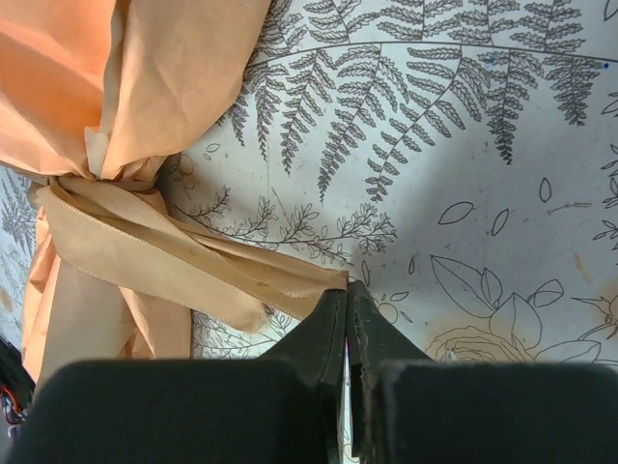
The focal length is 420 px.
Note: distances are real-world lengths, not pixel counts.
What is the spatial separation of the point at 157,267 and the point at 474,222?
0.119 m

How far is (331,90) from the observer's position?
13.9 centimetres

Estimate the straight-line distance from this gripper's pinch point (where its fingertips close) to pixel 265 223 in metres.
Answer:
0.049

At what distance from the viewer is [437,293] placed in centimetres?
13.4

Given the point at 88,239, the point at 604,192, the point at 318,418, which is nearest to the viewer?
the point at 318,418

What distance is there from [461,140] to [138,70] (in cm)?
10.5

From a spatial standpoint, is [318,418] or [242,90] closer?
[318,418]

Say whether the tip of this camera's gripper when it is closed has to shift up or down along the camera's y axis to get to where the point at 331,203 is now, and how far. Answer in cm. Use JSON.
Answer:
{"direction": "up", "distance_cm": 3.0}

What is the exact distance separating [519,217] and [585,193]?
0.018m

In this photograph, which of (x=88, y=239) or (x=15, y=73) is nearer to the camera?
(x=15, y=73)

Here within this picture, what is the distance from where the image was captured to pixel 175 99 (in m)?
0.152

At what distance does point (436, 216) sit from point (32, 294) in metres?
0.202

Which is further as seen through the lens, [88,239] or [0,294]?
[0,294]

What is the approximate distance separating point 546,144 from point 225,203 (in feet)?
0.430

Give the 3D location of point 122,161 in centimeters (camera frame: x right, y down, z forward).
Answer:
(-6.9, -2.6, 16.3)

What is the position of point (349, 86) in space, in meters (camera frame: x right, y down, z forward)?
(0.013, -0.047, 0.135)

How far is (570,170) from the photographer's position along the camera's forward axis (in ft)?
0.330

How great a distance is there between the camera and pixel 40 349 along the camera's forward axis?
0.713ft

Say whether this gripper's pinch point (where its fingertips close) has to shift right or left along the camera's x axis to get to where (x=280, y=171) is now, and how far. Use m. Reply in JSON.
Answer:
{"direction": "left", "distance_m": 0.025}

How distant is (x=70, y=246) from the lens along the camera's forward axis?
0.585 ft

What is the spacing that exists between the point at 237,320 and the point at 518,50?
140mm

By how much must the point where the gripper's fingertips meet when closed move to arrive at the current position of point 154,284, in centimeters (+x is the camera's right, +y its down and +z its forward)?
(-7.6, 0.1, 2.6)

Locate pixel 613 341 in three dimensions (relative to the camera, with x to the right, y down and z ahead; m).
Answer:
(0.082, 0.030, 0.104)

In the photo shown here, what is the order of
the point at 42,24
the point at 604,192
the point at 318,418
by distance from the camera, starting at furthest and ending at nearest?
the point at 42,24, the point at 604,192, the point at 318,418

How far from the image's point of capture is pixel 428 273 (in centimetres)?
13.4

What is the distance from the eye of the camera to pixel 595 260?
10.2 cm

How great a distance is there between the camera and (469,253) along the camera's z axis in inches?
4.87
